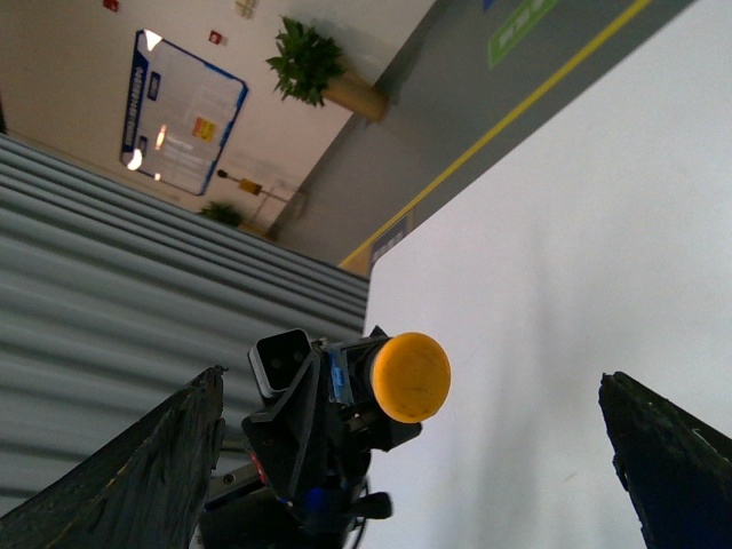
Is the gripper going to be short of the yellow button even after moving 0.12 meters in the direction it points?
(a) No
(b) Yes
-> (a)
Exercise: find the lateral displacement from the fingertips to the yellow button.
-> 0.009 meters right
